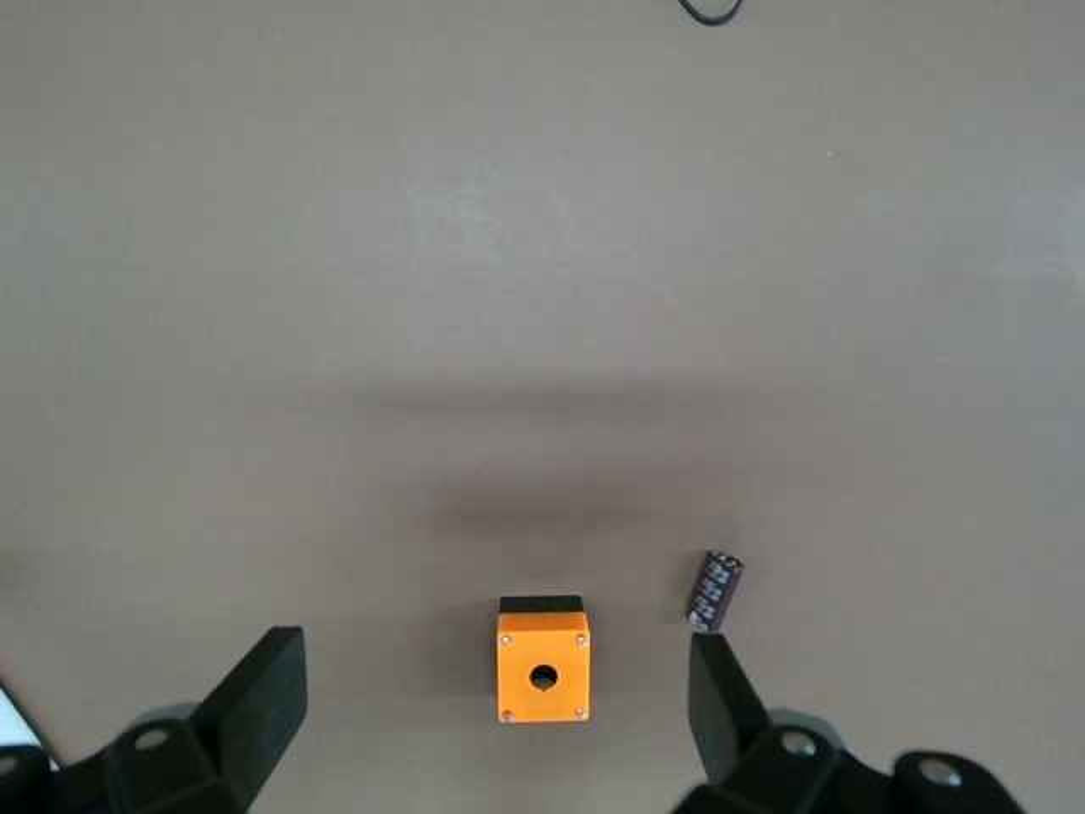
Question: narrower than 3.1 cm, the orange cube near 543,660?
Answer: No

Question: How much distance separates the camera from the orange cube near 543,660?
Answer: Roughly 510 mm

